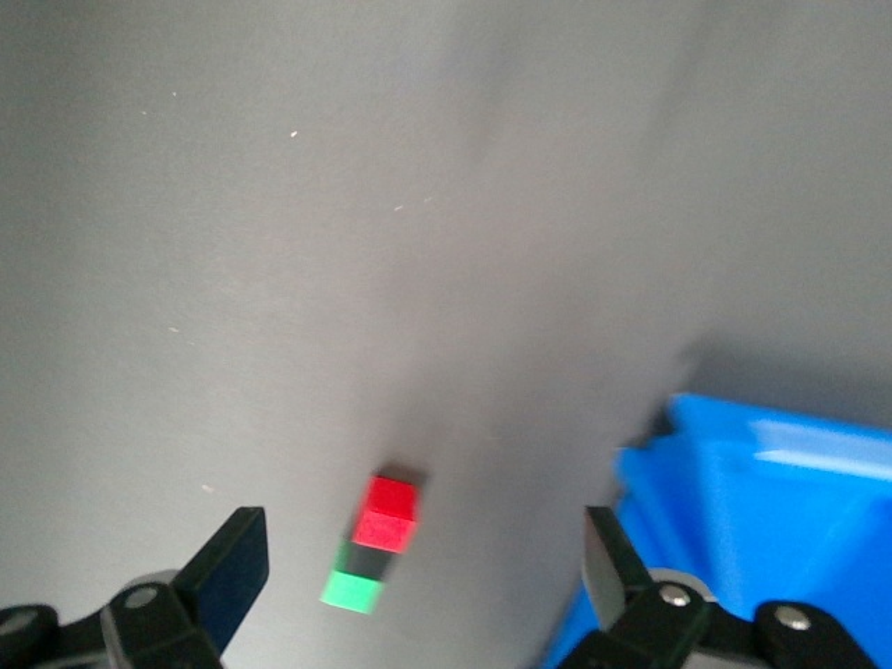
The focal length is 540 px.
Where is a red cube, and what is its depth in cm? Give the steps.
Location: (388, 512)
Opposite edges: (380, 548), (396, 481)
Size in the image = sqrt((396 - 380)**2 + (548 - 481)**2) = 69 px
Real size ~ 4.7 cm
Depth = focal length * real size / size in the image = 540 * 4.7 / 69 = 36.8 cm
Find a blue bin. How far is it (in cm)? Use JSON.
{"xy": [767, 502], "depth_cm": 38.3}
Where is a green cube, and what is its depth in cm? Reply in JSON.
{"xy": [349, 591], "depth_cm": 39.9}
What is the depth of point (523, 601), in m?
0.467
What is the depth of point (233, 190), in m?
0.307
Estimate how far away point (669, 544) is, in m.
0.305
